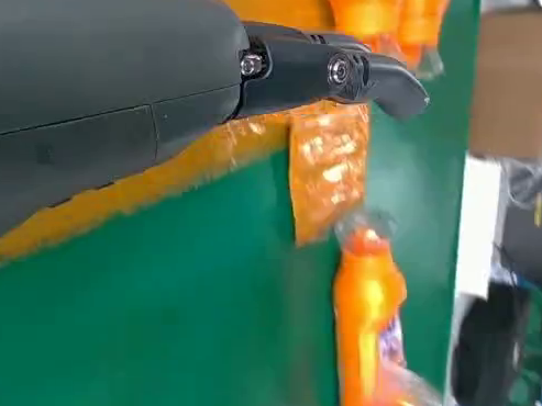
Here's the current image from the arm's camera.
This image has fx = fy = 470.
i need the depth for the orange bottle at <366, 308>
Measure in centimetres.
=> 46.9 centimetres.
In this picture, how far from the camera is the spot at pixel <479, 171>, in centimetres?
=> 79.3 centimetres.
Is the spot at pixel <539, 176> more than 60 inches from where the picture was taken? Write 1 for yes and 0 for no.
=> 0
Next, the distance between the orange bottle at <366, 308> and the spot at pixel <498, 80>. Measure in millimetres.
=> 439 millimetres.
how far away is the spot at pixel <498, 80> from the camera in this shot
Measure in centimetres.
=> 68.9 centimetres.
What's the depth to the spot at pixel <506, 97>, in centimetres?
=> 69.0 centimetres.
